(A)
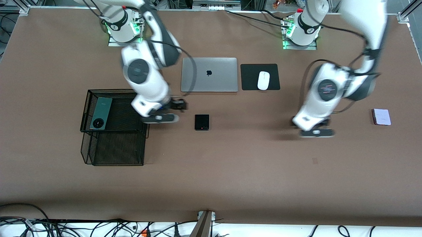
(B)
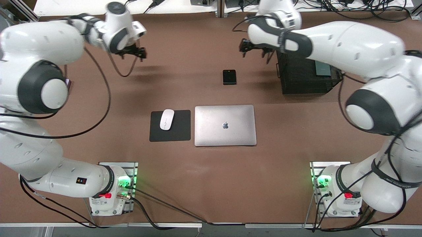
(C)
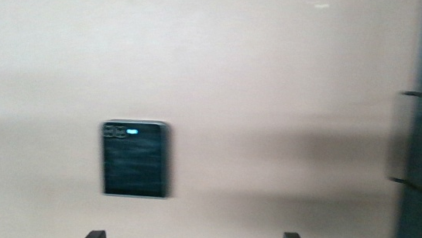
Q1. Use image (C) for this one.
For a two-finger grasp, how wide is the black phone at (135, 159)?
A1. 77 mm

